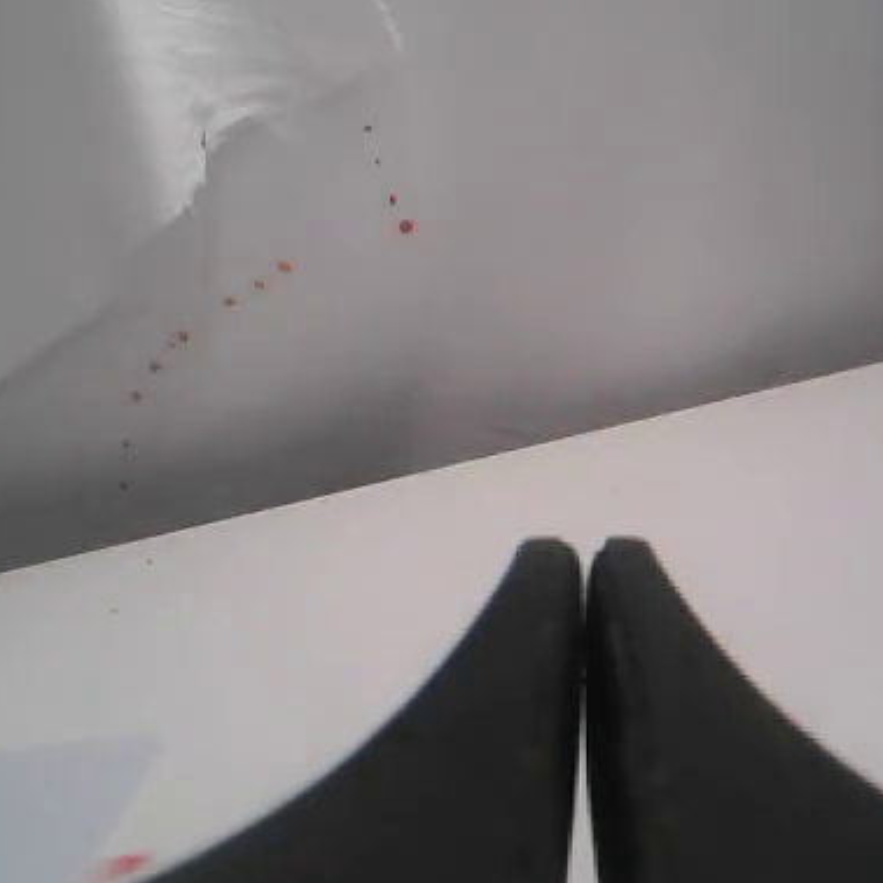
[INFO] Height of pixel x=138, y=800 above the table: 0.0 cm
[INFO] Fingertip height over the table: 21.5 cm
